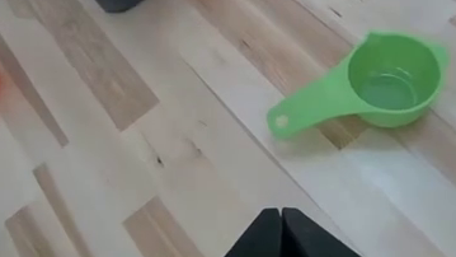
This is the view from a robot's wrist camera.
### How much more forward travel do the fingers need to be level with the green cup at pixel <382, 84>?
24.7 cm

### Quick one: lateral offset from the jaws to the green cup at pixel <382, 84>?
10.6 cm to the right

